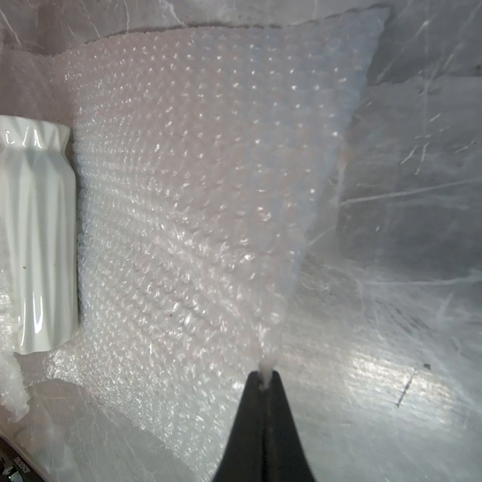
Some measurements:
Could you estimate how far the bubble wrap is from the camera in mm?
Answer: Around 160 mm.
Report the depth value at the vase. Measure in mm.
Answer: 211 mm or so.
Before I go further, how long is the vase in mm?
Answer: It's 178 mm long.
How far does the bubble wrap near (205, 115) sit from the vase near (31, 172) in mm?
Answer: Close to 153 mm.
